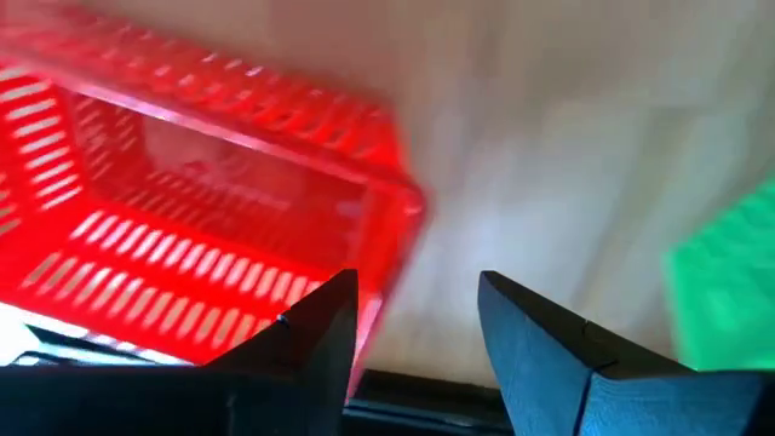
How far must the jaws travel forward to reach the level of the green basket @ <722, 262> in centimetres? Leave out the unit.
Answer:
2.3
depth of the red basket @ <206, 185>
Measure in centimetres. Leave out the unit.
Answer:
16.6
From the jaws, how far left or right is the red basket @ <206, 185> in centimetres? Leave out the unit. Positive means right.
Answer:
-8.8
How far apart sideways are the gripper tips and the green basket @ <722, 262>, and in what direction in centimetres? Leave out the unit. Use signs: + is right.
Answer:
10.3
